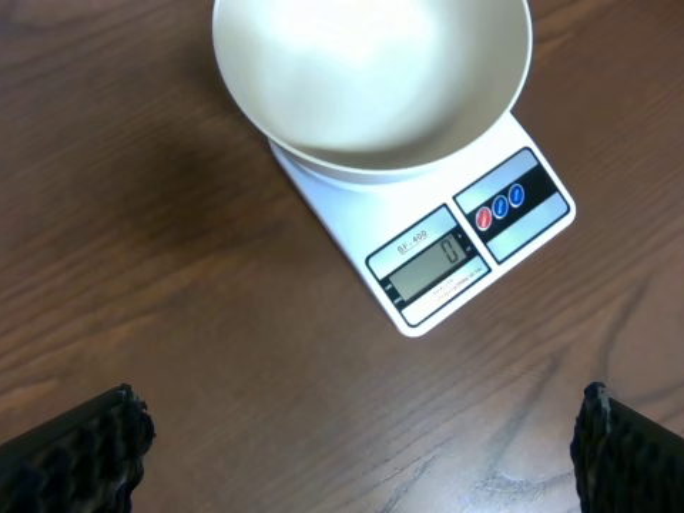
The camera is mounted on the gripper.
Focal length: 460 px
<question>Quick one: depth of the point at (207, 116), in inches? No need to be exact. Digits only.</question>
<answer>13</answer>
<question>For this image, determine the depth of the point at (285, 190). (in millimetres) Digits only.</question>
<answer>328</answer>
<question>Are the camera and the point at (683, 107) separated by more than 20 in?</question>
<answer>No.</answer>
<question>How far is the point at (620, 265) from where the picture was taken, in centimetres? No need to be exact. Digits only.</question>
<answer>32</answer>
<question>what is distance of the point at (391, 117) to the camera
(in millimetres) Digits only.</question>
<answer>299</answer>
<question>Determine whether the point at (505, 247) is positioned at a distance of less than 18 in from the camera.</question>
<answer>Yes.</answer>
